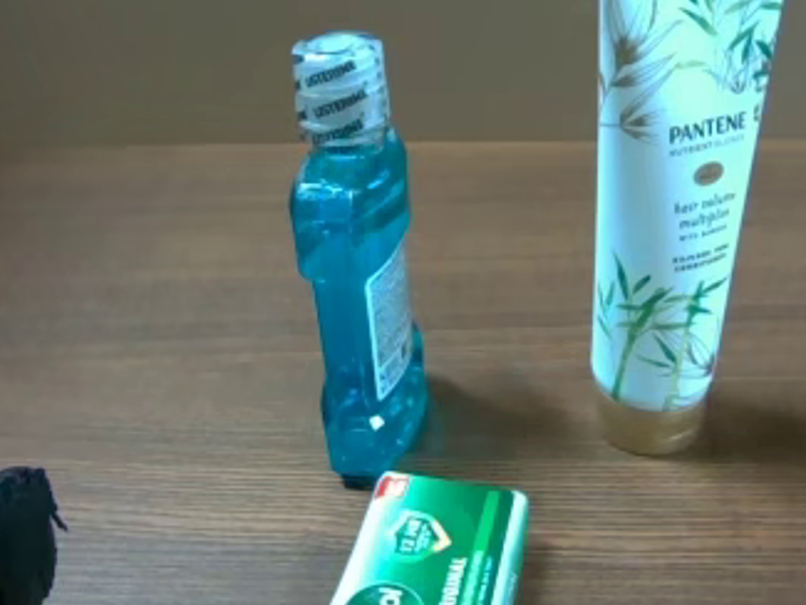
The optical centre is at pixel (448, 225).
Operator: What is the vector from the point where the gripper's fingertips close together to the white shampoo tube? Camera axes: x right, y down, z forward. Unit: centimeters.
Robot: (8.3, -5.2, 18.3)
Operator: From the spot where the gripper fingertips meet, where is the blue mouthwash bottle? I want three numbers in centimeters, along the camera axes x right, y down, z forward.
Robot: (-3.0, -2.1, 18.2)
